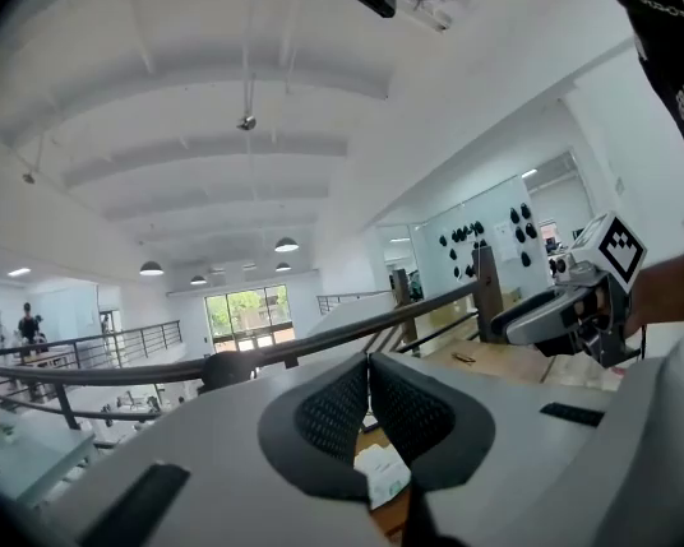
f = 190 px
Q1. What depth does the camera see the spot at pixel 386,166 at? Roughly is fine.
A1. Somewhere near 2.3 m.

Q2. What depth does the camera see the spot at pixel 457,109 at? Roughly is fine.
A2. Somewhere near 1.2 m.

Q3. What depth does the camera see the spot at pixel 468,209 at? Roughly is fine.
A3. Somewhere near 3.1 m.

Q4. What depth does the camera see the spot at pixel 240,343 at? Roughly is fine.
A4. Somewhere near 6.3 m.

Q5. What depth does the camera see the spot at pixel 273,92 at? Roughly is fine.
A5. Somewhere near 1.8 m.

